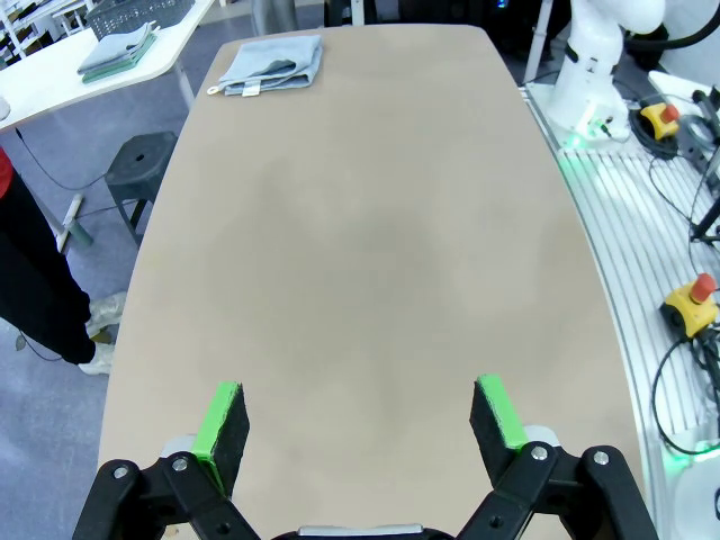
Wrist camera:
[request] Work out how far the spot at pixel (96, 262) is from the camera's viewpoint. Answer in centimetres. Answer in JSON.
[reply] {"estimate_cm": 161.1}
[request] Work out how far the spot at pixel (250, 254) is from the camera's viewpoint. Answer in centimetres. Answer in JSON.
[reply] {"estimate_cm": 48.6}
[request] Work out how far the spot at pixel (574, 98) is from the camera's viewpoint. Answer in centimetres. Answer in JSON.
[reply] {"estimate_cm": 71.3}
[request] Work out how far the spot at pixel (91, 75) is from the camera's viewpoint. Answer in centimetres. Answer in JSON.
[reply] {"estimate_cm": 79.7}
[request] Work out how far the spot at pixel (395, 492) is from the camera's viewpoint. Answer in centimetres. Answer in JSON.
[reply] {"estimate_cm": 34.3}
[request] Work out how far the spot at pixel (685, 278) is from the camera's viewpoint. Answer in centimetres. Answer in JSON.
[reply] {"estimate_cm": 59.2}
